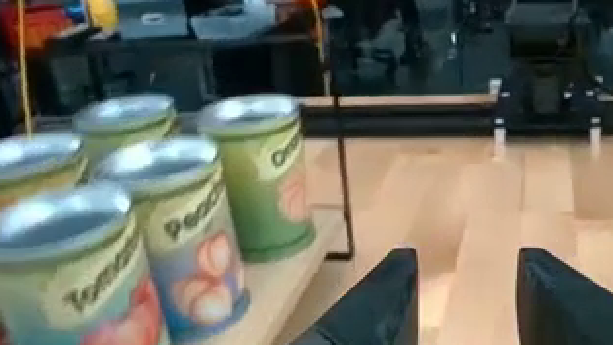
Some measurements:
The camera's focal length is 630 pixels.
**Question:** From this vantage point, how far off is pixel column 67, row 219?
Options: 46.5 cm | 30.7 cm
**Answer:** 30.7 cm

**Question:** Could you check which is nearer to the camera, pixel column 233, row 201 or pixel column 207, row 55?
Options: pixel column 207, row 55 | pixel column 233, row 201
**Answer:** pixel column 233, row 201

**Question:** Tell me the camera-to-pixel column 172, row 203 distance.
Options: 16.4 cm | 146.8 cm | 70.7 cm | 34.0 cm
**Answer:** 34.0 cm

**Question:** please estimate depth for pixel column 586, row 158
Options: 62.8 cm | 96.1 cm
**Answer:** 62.8 cm

